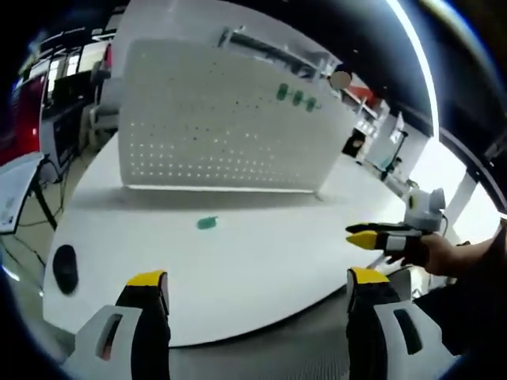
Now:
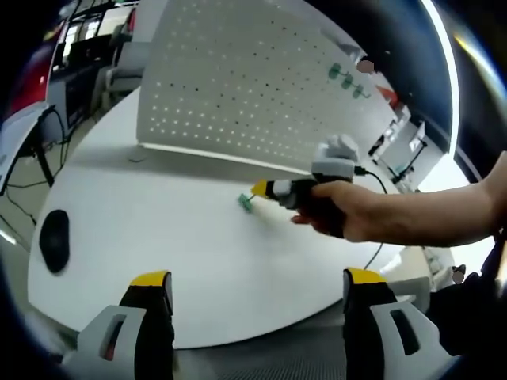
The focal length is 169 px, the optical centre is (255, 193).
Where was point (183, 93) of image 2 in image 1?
[152, 139]
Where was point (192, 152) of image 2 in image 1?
[170, 188]
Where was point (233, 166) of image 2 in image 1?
[207, 195]
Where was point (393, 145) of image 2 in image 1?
[377, 141]
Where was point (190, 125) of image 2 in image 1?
[164, 165]
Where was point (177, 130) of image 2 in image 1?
[153, 171]
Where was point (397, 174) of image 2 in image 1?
[383, 169]
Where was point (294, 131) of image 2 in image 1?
[256, 154]
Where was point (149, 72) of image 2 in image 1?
[123, 125]
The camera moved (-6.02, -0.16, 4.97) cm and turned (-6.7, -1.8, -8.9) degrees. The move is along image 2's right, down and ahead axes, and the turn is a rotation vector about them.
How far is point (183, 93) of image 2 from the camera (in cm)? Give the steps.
In image 1: (152, 139)
Lens distortion: too large to triangulate
Estimated depth ≈ 25.9 cm
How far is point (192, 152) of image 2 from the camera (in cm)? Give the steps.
In image 1: (170, 188)
Lens distortion: too large to triangulate
Estimated depth ≈ 37.3 cm
